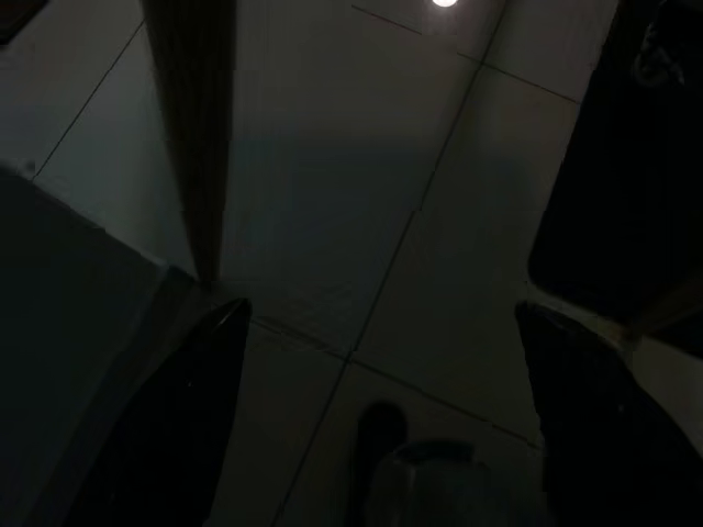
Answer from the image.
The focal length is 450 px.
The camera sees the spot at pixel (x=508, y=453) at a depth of 0.643m.
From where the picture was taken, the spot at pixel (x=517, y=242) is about 0.730m away.
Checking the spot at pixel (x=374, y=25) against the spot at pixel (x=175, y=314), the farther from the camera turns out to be the spot at pixel (x=374, y=25).
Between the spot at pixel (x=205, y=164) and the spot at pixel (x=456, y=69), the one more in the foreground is the spot at pixel (x=205, y=164).
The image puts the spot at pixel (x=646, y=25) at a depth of 0.818m.
